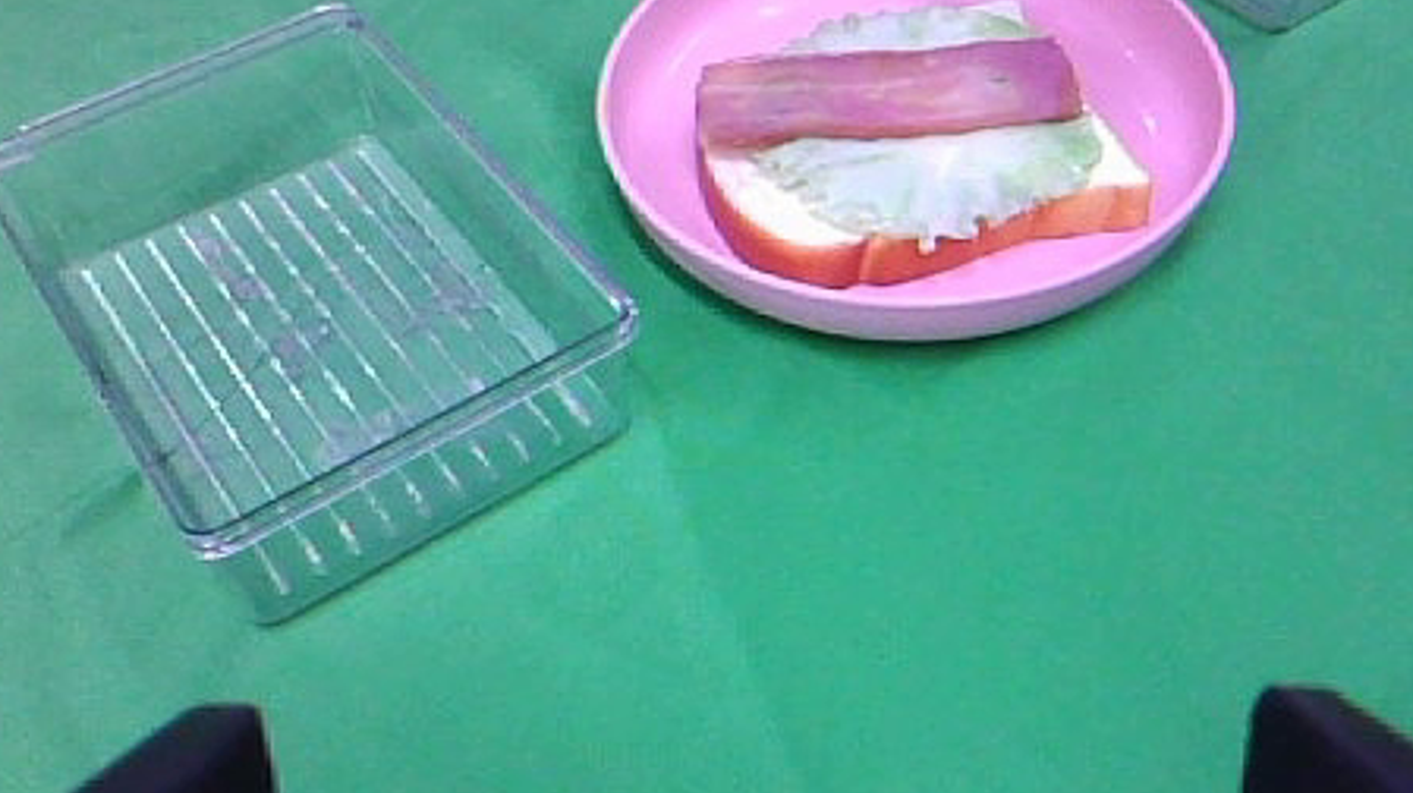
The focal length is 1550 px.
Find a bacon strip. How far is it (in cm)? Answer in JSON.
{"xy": [942, 89], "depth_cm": 51.3}
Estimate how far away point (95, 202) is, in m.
0.51
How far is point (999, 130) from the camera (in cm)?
50.3
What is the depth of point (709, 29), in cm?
56.5
